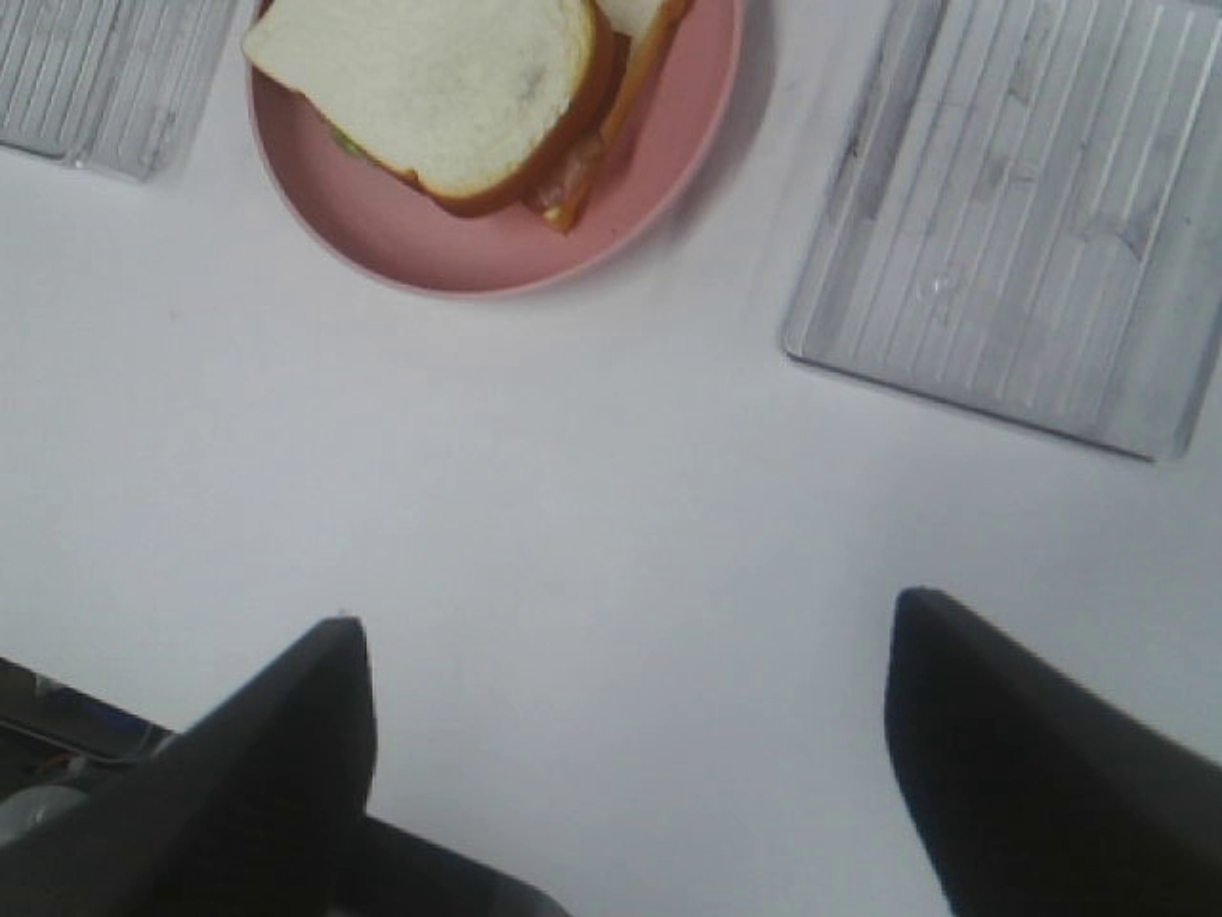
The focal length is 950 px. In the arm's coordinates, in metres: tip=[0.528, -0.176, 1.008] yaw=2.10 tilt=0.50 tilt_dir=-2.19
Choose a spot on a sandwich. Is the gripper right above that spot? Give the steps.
Sandwich: at (447, 79)
Where the gripper would land: (738, 562)
Gap right in the image ≈ -0.103 m
Gap up in the image ≈ 0.177 m
Image right, in the arm's axes = (cos(yaw), sin(yaw)) = (cos(2.10), sin(2.10)) = (-0.505, 0.863)
Image up, in the arm's axes = (-sin(yaw), cos(yaw)) = (-0.863, -0.505)
Move = gap right × image right + gap up × image up = -0.103 × (-0.505, 0.863) + 0.177 × (-0.863, -0.505) = (-0.101, -0.178) m
New position = tip + move = (0.528, -0.176) + (-0.101, -0.178) = (0.427, -0.354) m
Length of the move = √((-0.101)² + (-0.178)²) = 0.205 m
Lined up (within 0.02 m)? 0.205 ≥ 0.02, so no
